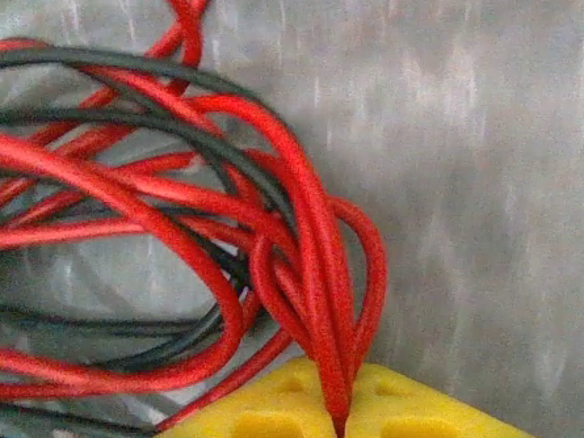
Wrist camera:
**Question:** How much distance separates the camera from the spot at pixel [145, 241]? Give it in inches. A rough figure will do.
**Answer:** Around 4 inches.

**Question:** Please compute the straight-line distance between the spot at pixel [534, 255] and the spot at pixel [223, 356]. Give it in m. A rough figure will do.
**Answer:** Around 0.06 metres.

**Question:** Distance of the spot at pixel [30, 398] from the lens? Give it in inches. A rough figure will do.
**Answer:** Around 4 inches.

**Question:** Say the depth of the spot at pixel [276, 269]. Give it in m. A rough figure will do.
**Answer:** Around 0.09 metres.

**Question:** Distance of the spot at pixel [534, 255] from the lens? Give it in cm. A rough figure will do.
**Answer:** Around 9 centimetres.

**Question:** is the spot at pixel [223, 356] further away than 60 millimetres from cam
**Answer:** Yes.

